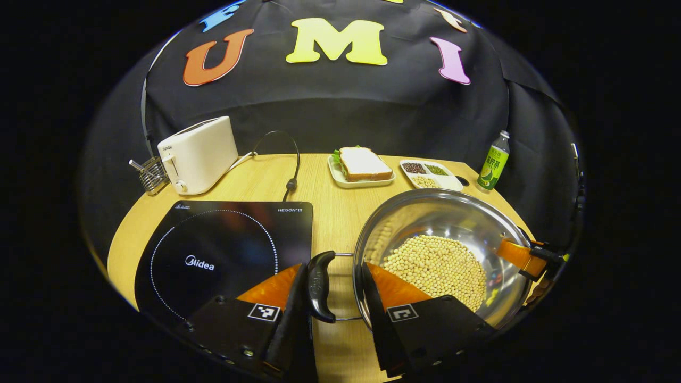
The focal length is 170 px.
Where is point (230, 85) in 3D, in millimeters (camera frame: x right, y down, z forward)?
(-380, -430, 384)

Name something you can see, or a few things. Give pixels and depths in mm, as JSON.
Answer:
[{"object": "black induction cooktop", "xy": [229, 250], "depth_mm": 155}]

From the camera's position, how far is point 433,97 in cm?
45.3

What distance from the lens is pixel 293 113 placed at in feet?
1.644

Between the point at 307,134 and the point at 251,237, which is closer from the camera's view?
the point at 251,237

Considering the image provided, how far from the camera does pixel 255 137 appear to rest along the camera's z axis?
531mm

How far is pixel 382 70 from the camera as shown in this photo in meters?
0.422

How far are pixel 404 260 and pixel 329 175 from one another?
0.868 feet

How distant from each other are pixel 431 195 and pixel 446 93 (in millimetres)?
555

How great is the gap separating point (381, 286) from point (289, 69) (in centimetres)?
65.3

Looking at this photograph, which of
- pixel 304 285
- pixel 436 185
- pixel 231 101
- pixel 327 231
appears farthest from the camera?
pixel 231 101

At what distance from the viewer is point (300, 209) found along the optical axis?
0.226 m

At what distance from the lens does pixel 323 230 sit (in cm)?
24.0

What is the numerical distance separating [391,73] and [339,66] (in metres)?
0.182

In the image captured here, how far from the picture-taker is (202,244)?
0.152m

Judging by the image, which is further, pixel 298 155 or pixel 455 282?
pixel 298 155

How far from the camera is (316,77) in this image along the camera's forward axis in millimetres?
438

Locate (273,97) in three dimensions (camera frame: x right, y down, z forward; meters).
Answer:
(-0.223, -0.369, 0.461)
